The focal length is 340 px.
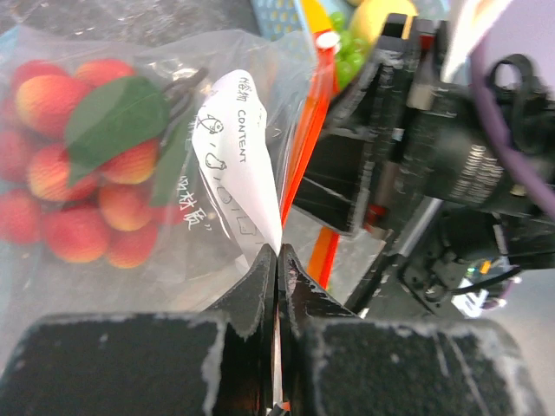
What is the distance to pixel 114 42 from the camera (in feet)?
0.980

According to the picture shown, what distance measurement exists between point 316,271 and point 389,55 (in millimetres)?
108

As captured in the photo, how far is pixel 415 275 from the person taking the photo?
0.365 metres

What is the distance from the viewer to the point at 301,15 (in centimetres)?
28.6

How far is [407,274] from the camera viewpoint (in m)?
0.361

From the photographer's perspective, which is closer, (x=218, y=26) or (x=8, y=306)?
(x=8, y=306)

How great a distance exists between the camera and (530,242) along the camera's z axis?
0.289m

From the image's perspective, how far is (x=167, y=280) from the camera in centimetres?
26.8

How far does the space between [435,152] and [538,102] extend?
1.96 inches

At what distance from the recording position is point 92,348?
3.2 cm

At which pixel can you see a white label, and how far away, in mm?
(238, 148), 143 mm

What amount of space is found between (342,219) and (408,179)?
0.165ft

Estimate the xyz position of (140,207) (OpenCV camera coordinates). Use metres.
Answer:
(-0.097, 0.000, 0.230)

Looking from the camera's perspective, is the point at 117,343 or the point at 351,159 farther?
the point at 351,159

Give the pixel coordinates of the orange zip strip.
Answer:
(303, 148)

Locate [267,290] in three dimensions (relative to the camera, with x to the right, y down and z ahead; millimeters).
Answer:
(-4, 23, 94)

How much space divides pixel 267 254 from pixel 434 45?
11.2 centimetres

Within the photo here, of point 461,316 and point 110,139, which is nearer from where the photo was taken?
point 110,139

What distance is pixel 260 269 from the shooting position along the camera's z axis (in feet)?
0.368
